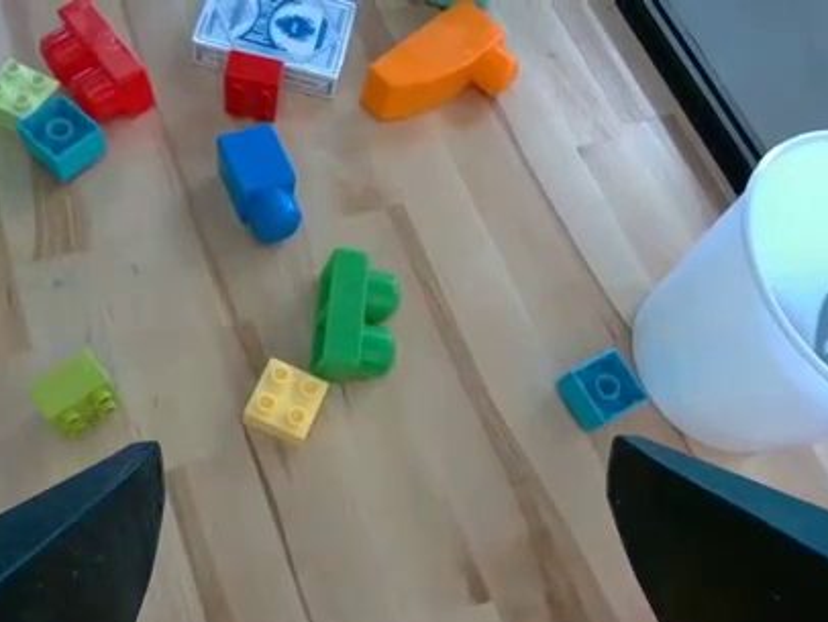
Pushed sideways the long way to the frame's border, which border does the white cup hit, right or left?
Answer:
left
If the yellow brick at (284, 400) rolls and bumps the white cup, does the white cup get pushed left or right as the camera sees it?
Answer:
right
Would a person facing the camera need to reach to their left to get the blue brick at (255, 178)?
Answer:
no
Tapping the blue brick at (255, 178) on its left edge sends it which way, away from the centre or toward the centre of the image?
Answer:
toward the centre
